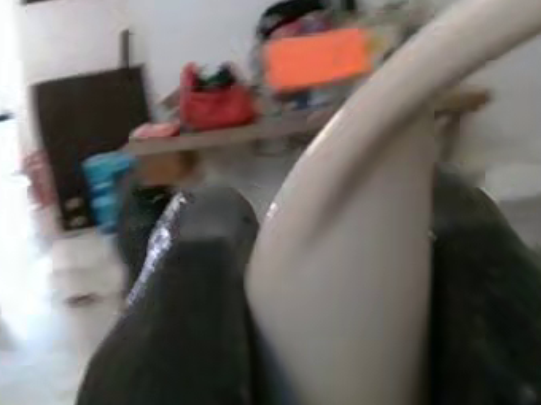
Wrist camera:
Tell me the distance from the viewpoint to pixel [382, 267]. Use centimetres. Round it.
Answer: 6cm
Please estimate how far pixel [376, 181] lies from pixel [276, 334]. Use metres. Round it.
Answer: 0.02m
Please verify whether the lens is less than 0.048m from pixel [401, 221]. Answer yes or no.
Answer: no
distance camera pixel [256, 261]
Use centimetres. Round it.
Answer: 7cm
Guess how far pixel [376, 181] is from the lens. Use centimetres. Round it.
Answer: 6cm
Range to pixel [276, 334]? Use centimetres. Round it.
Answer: 7cm
